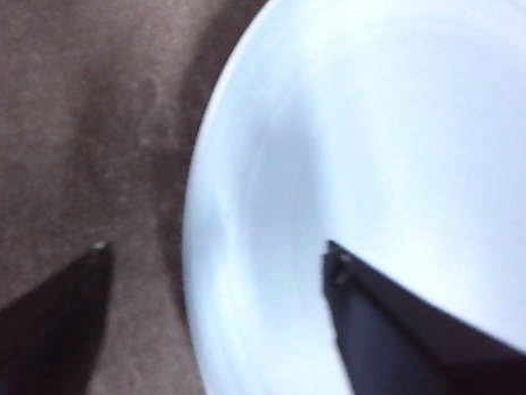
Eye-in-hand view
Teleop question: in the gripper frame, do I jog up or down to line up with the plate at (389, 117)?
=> up
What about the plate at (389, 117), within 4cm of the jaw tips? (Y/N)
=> N
